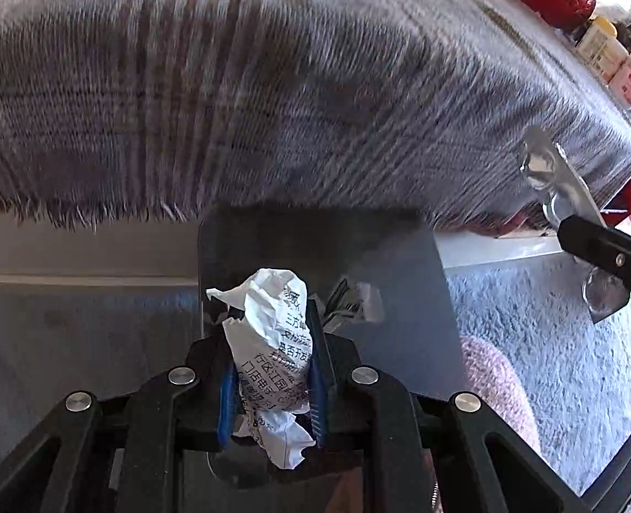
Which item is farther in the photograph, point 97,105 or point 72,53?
point 97,105

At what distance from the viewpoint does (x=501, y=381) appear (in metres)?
0.34

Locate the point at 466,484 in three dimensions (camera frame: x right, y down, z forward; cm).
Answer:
(3.0, 4.3, 4.9)

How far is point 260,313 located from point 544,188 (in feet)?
0.57

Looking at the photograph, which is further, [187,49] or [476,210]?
[476,210]

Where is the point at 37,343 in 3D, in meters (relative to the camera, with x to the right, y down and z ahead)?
(-0.348, 0.123, 0.317)

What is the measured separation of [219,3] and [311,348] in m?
0.12

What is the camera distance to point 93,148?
14.0 cm

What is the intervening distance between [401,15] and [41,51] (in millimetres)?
165

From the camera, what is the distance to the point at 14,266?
29.5 cm

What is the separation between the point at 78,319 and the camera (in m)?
0.35

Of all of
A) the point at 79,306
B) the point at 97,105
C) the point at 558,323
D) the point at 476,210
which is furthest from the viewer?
the point at 558,323

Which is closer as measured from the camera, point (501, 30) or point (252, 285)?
point (252, 285)

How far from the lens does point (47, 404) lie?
29.7 centimetres

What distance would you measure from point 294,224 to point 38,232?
27.6 centimetres

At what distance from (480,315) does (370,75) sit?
532 millimetres

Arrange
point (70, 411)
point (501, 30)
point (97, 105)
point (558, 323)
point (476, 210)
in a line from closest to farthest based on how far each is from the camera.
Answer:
1. point (70, 411)
2. point (97, 105)
3. point (501, 30)
4. point (476, 210)
5. point (558, 323)

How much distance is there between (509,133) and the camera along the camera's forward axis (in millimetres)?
193

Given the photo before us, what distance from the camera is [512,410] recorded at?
1.022ft

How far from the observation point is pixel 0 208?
0.16 m

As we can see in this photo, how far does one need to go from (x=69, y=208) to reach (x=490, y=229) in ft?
1.75

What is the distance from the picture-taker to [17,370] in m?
0.29

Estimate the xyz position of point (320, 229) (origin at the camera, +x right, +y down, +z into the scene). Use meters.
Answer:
(0.003, -0.020, 0.248)
